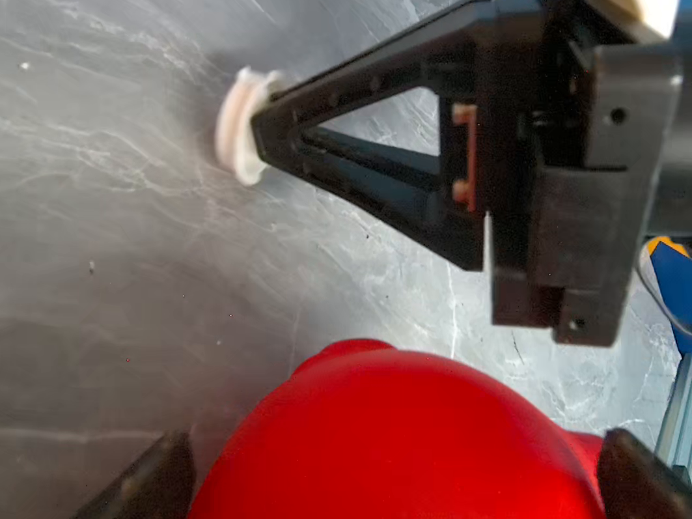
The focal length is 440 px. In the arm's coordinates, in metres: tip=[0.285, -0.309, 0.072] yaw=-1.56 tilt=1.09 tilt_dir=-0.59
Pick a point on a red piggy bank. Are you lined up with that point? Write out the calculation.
Red piggy bank: at (397, 501)
Where the gripper would land if lowered vertically: (399, 455)
Offset right in the image: about -0.018 m
Offset up in the image: about -0.003 m
Image right, in the arm's axes = (cos(yaw), sin(yaw)) = (cos(-1.56), sin(-1.56)) = (0.011, -1.000)
Image up, in the arm's axes = (-sin(yaw), cos(yaw)) = (1.000, 0.011)
Move = offset right * image right + offset up * image up = -0.018 * (0.011, -1.000) + (-0.003) * (1.000, 0.011) = (-0.003, 0.018) m
Target = tip + move = (0.285, -0.309) + (-0.003, 0.018) = (0.282, -0.291) m
Distance to move = sqrt((-0.003)^2 + 0.018^2) = 0.018 m
Lined up (within 0.02 m)? 0.018 < 0.02, so yes
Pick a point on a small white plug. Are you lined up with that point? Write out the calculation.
Small white plug: at (241, 129)
Where the gripper would land if lowered vertically: (399, 455)
Offset right in the image: about -0.020 m
Offset up in the image: about 0.088 m
Image right, in the arm's axes = (cos(yaw), sin(yaw)) = (cos(-1.56), sin(-1.56)) = (0.011, -1.000)
Image up, in the arm's axes = (-sin(yaw), cos(yaw)) = (1.000, 0.011)
Move = offset right * image right + offset up * image up = -0.020 * (0.011, -1.000) + 0.088 * (1.000, 0.011) = (0.088, 0.021) m
Target = tip + move = (0.285, -0.309) + (0.088, 0.021) = (0.373, -0.288) m
Distance to move = sqrt(0.088^2 + 0.021^2) = 0.090 m
Lined up (within 0.02 m)? 0.090 >= 0.02, so no
